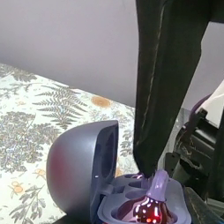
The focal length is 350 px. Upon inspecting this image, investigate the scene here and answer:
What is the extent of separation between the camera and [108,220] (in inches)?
3.70

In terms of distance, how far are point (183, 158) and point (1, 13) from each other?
495mm

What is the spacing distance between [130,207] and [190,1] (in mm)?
72

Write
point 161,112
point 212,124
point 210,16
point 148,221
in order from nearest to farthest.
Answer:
point 148,221, point 161,112, point 210,16, point 212,124

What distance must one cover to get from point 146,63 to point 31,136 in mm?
484

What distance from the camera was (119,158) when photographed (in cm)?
57.9

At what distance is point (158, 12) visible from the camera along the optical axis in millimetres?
104

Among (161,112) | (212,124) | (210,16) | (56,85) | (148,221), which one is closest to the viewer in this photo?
(148,221)

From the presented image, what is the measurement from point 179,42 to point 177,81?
0.014 meters

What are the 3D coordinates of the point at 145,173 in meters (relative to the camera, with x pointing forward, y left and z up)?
(0.113, -0.011, -0.020)

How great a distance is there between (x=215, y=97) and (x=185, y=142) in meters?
0.071

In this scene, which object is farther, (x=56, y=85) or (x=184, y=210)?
(x=56, y=85)

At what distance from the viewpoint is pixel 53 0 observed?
0.715m

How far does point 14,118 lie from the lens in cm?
59.7

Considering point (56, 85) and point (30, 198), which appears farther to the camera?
point (56, 85)

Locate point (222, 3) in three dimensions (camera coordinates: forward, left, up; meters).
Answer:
(0.145, -0.046, 0.045)

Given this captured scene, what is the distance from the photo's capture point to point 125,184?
10.8 centimetres

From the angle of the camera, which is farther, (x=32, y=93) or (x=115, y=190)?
(x=32, y=93)

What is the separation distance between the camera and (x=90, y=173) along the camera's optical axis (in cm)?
9.0

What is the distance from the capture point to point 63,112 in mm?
654

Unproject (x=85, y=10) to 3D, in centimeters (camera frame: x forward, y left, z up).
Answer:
(71.3, 4.9, 19.8)

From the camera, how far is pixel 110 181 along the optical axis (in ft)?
0.363
